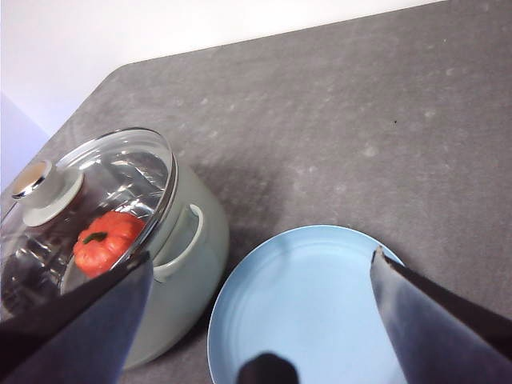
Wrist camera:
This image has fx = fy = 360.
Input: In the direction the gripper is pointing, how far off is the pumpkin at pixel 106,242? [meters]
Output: 0.214
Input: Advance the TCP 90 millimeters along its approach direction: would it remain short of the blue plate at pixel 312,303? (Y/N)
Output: Y
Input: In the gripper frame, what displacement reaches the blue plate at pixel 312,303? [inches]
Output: right: 2.0, down: 6.3 and forward: 6.9
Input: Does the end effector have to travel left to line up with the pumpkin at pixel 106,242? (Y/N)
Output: Y
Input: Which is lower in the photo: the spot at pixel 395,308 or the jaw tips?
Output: the spot at pixel 395,308
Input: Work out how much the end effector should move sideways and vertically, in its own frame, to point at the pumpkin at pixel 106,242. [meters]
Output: left: 0.160 and down: 0.113
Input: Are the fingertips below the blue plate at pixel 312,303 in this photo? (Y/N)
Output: N
